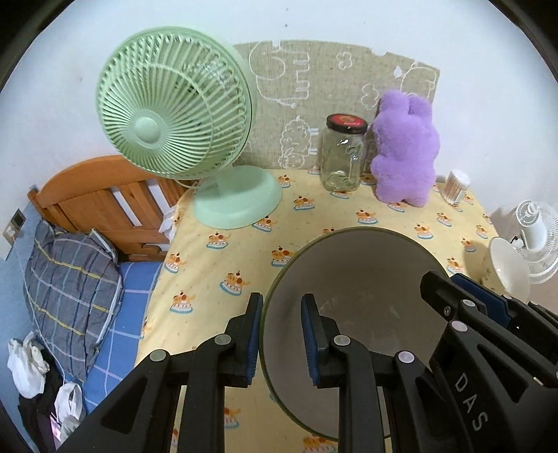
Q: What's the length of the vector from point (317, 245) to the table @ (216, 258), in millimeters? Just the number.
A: 228
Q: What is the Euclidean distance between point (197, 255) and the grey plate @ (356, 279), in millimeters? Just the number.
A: 260
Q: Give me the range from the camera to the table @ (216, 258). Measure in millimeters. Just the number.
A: 317
